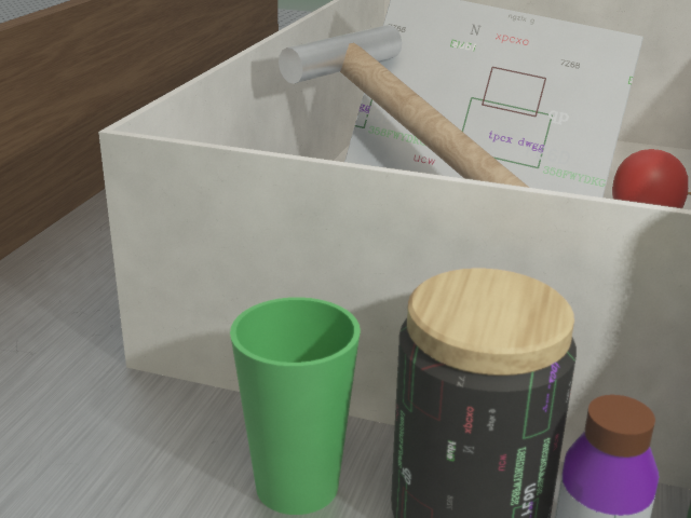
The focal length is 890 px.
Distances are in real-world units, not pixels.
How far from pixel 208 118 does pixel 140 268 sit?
145mm

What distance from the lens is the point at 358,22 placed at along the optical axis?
97.1cm

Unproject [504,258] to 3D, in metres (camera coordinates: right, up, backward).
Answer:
(0.087, 0.000, -0.488)

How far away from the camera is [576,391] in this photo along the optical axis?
0.51 metres

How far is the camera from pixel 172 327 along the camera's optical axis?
58.7cm

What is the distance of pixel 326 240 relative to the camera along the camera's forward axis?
51.9 centimetres

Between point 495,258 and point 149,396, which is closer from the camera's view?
point 495,258

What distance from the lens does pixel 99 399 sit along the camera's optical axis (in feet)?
1.91

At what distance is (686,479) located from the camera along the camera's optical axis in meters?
0.51

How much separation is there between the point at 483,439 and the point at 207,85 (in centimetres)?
35.7

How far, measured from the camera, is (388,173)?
0.49 meters

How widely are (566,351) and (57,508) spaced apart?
0.947 feet

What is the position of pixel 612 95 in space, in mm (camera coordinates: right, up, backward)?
(213, 130, -707)

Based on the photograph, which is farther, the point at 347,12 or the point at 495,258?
the point at 347,12

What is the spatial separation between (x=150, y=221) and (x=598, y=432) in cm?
29.8

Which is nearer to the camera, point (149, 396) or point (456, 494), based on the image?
point (456, 494)

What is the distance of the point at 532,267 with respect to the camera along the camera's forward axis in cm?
48.5
